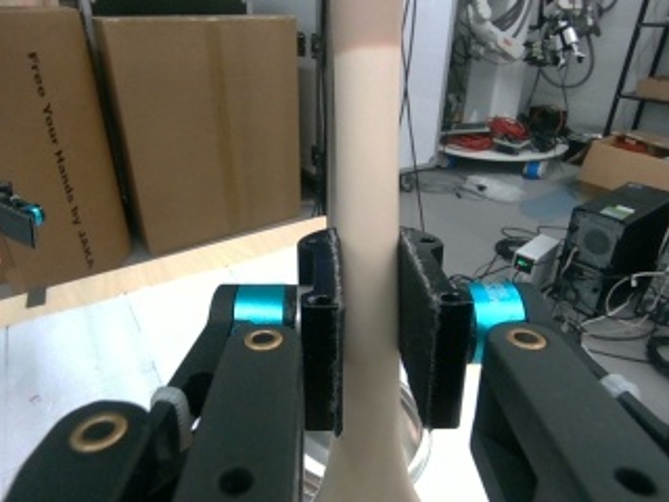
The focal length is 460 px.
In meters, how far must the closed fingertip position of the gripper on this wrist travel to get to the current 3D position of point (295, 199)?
2.14

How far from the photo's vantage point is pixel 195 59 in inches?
65.29

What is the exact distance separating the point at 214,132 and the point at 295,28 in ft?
1.82

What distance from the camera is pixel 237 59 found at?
5.773 feet

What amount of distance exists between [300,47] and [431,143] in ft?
3.34

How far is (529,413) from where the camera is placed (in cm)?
5.4

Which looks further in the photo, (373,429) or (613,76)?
(613,76)

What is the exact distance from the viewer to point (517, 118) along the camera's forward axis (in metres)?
3.05

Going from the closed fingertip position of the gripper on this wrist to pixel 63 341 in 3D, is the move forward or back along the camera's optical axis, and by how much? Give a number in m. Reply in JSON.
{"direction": "forward", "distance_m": 0.345}

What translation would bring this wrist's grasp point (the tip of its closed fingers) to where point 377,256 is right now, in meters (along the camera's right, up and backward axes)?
(0.004, 0.005, 0.016)

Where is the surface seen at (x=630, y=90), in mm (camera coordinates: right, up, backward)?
(1753, 950, -2736)

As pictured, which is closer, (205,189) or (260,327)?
(260,327)

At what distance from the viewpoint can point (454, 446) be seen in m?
0.36

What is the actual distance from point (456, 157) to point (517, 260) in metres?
1.48

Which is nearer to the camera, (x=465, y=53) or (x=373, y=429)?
(x=373, y=429)

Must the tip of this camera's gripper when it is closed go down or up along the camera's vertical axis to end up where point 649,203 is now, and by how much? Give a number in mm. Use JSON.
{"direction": "up", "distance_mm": 161}

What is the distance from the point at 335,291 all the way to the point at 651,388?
155.4 cm

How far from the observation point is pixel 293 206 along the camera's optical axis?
2.23m

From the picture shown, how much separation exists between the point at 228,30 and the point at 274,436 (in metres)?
1.90

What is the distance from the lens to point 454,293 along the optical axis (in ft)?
0.25

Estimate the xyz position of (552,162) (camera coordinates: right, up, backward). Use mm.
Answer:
(1427, 582, -3014)

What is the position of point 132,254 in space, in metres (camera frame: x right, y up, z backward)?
(-0.841, -0.013, -1.861)

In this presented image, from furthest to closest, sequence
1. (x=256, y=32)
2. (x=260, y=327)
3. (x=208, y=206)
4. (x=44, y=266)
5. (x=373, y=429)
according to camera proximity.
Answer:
1. (x=208, y=206)
2. (x=256, y=32)
3. (x=44, y=266)
4. (x=373, y=429)
5. (x=260, y=327)

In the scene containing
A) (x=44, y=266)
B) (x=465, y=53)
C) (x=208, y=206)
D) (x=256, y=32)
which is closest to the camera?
(x=44, y=266)

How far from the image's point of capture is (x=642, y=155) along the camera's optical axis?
7.117ft

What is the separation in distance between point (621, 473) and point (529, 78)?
11.617 feet

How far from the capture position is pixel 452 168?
9.556ft
